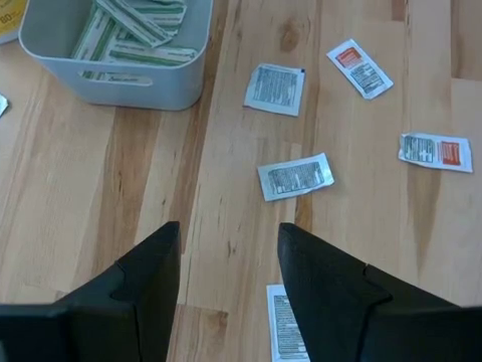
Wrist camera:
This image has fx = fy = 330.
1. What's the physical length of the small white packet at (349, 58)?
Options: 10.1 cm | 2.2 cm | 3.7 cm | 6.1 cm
6.1 cm
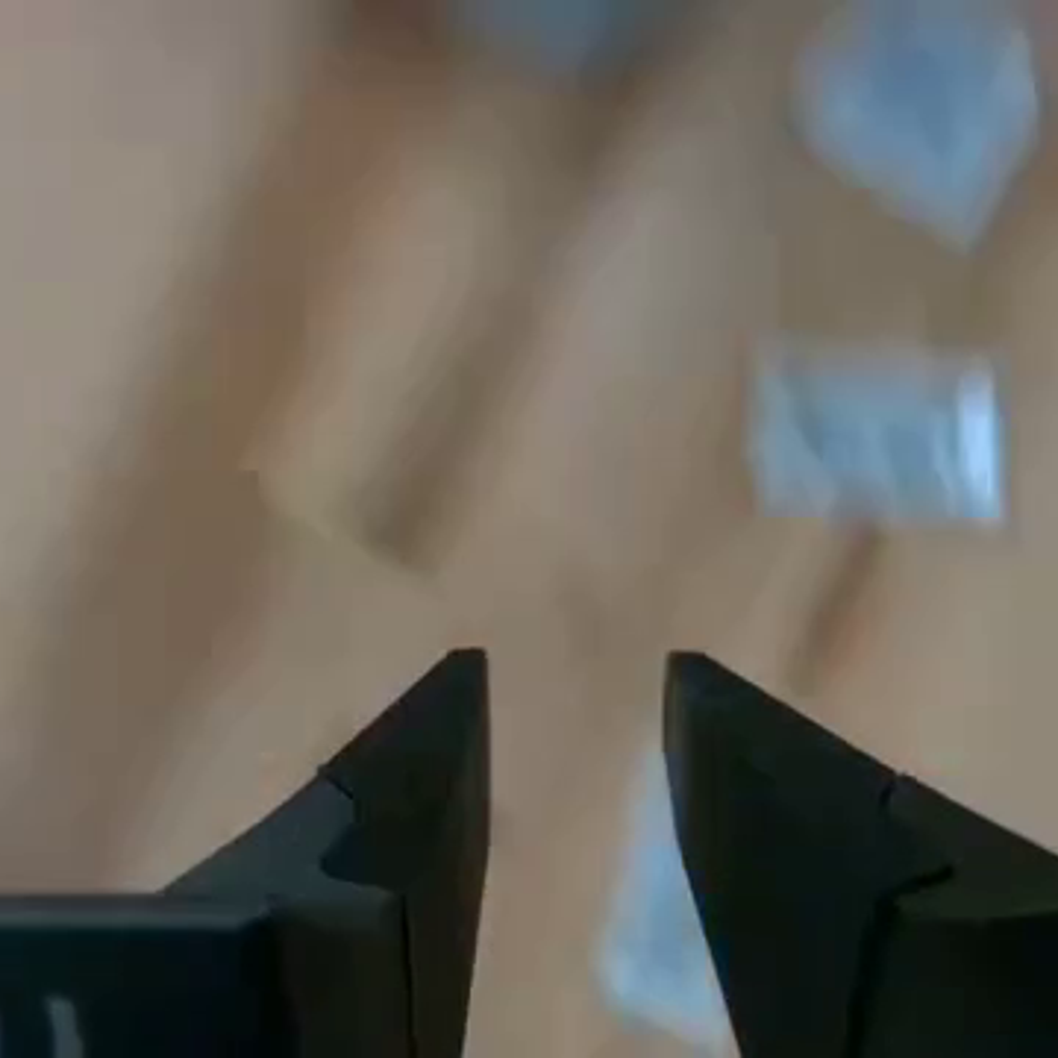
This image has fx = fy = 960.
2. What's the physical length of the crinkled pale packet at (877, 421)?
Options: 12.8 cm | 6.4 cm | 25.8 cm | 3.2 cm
6.4 cm
